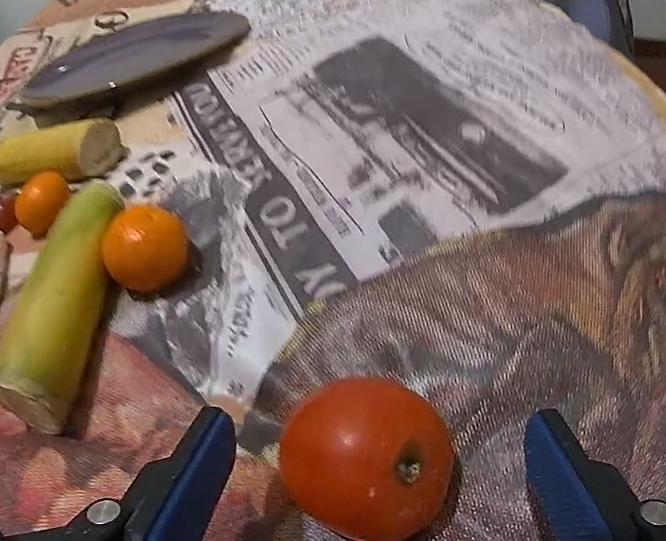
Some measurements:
Prompt: The red tomato at 366,459 and the spot at pixel 208,166: which of them is farther from the lens? Format: JSON
Response: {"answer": "spot at pixel 208,166"}

Prompt: Along the optical axis, what's the offset from the spot at pixel 532,505 to the spot at pixel 641,310? I need it in centimetres. Format: JSON
Response: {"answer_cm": 3.1}

Prompt: distance from the spot at pixel 208,166 to the red tomato at 366,459? I need it in centimetres. Format: JSON
Response: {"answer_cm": 17.8}

Prompt: How far off is the spot at pixel 621,263 from whoever took this picture? I need it in centimetres. Format: JSON
Response: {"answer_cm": 16.5}

